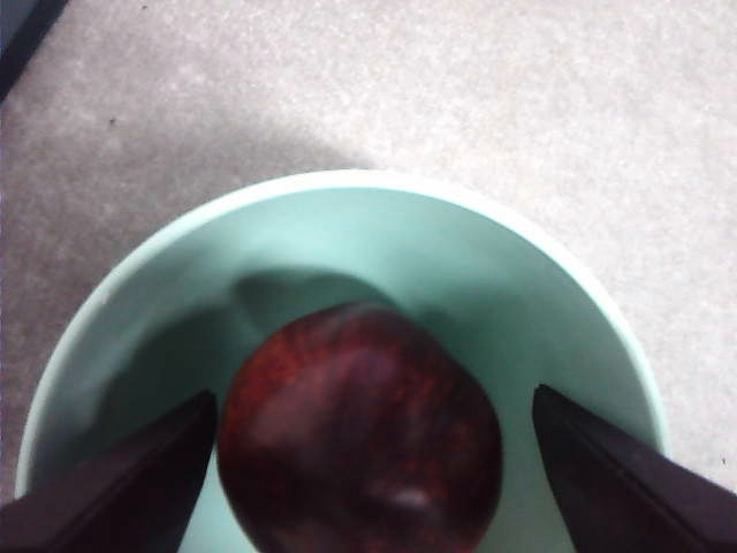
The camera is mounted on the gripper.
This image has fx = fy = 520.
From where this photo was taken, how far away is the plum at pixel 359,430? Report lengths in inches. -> 3.8 in
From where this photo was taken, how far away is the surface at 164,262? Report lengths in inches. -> 3.8 in
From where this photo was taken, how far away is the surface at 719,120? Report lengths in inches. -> 6.9 in
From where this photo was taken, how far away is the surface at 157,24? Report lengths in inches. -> 6.0 in
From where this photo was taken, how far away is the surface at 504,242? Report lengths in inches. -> 4.2 in
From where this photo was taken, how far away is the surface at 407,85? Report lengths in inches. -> 6.4 in
